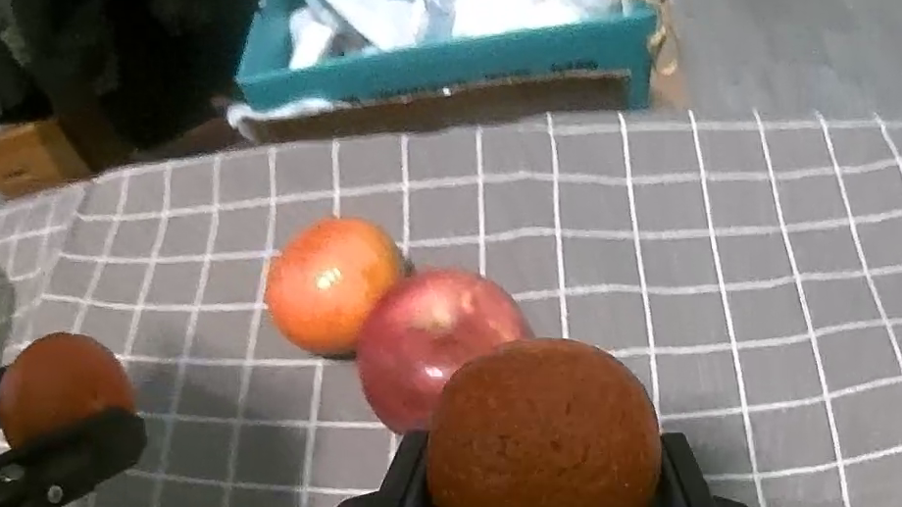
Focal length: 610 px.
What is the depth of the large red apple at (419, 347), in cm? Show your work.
Real size ≈ 6.8 cm
Opposite edges: (364, 396), (494, 283)
Size in the image = √((494 - 364)² + (396 - 283)²) = 172 px
Depth = focal length × real size / size in the image = 610 × 6.8 / 172 = 24.1 cm
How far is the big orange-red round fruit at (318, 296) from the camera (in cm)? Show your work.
Real size ≈ 6.3 cm
Opposite edges: (290, 342), (366, 221)
Size in the image = √((366 - 290)² + (342 - 221)²) = 143 px
Depth = focal length × real size / size in the image = 610 × 6.3 / 143 = 26.9 cm
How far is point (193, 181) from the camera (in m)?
0.326
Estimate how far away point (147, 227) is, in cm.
32.1
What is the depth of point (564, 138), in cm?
32.4
